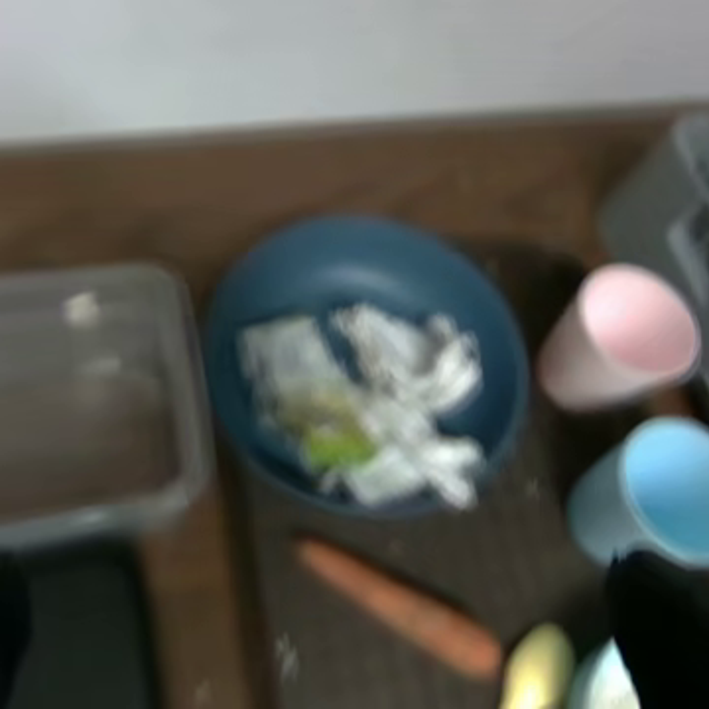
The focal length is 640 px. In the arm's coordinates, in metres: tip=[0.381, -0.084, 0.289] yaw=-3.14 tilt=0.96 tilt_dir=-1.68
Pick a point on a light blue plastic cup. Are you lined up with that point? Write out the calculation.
Light blue plastic cup: pixel (662, 501)
Going straight down, the gripper lands at: (229, 665)
Error right in the image: about 0.253 m
Error up in the image: about 0.093 m
Image right, in the arm's axes = (cos(yaw), sin(yaw)) = (cos(-3.14), sin(-3.14)) = (-1.000, -0.002)
Image up, in the arm's axes = (-sin(yaw), cos(yaw)) = (0.002, -1.000)
Move = error right * image right + error up * image up = 0.253 * (-1.000, -0.002) + 0.093 * (0.002, -1.000) = (-0.253, -0.094) m
Goal = tip + move = (0.381, -0.084) + (-0.253, -0.094) = (0.128, -0.178) m
Length of the move = sqrt((-0.253)^2 + (-0.094)^2) = 0.270 m
Lined up (within 0.02 m)? 0.270 >= 0.02, so no
